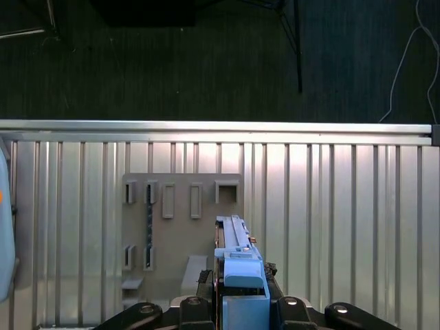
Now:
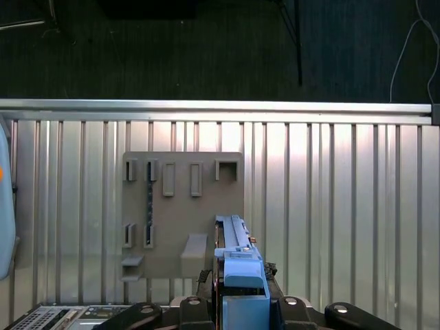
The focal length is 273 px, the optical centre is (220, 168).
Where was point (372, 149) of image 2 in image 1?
[372, 169]
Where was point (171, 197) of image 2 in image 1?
[171, 219]
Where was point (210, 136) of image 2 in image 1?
[210, 157]
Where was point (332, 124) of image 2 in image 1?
[332, 145]
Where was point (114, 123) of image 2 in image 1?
[114, 144]
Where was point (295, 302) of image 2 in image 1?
on the gripper
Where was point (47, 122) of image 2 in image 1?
[47, 142]
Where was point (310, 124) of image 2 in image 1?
[310, 144]
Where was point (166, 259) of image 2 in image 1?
[166, 281]
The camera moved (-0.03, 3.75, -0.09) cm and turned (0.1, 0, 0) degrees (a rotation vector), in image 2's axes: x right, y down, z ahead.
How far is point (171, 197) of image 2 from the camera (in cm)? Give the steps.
Match in image 1: (171, 219)
Lens distortion: small
With the camera's turn undone = (171, 219) rotated by (-0.1, 0, 0) degrees = (171, 219)
Parallax in y = 219 - 197 = 22 px
Pixels from centre = 219 - 168 = 51 px
Depth = (focal length * move down - pixels from centre * move ahead) / parallax = (273 * 3.75 - 51 * (-0.09)) / 22 = (1023.75 - (-4.59)) / 22 = 1028.34 / 22 = 46.7 cm
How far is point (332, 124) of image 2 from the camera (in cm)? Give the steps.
Match in image 1: (332, 145)
Lens distortion: small
With the camera's turn undone = (332, 145) rotated by (-0.1, 0, 0) degrees = (332, 145)
Parallax in y = 145 - 124 = 21 px
Pixels from centre = 145 - 168 = -23 px
Depth = (focal length * move down - pixels from centre * move ahead) / parallax = (273 * 3.75 - (-23) * (-0.09)) / 21 = (1023.75 - 2.07) / 21 = 1021.68 / 21 = 48.7 cm
